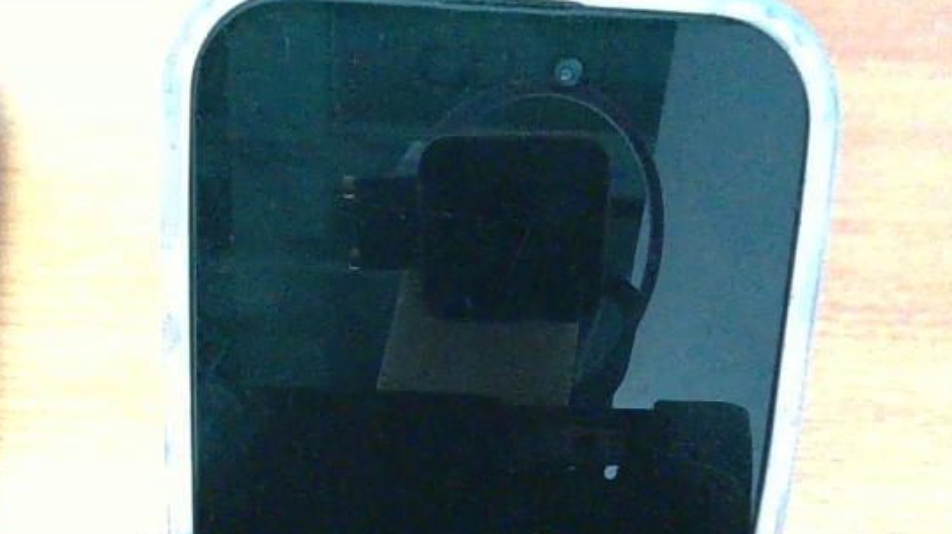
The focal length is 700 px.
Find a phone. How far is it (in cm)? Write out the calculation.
Location: (494, 228)
Edges: (167, 370), (804, 375)
Size in the image = sqrt((804 - 167)^2 + (375 - 370)^2) = 637 px
Physical size ≈ 7.5 cm
Depth = focal length * physical size / size in the image = 700 * 7.5 / 637 = 8.2 cm
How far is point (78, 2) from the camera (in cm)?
17.8
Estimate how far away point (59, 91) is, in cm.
17.8
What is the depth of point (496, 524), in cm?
8.3
